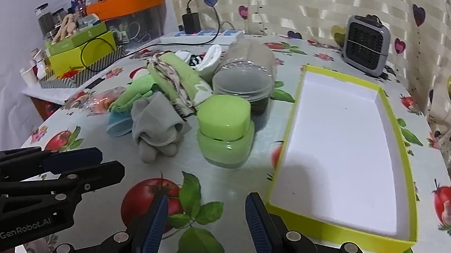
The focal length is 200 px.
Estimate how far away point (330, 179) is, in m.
0.180
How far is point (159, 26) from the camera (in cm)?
69.7
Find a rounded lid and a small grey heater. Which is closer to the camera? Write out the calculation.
Rounded lid: at (223, 117), depth ≈ 17.7 cm
Small grey heater: at (354, 53), depth ≈ 34.7 cm
Comparison: 17.7 < 34.7
Closer: rounded lid
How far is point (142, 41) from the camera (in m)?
0.654
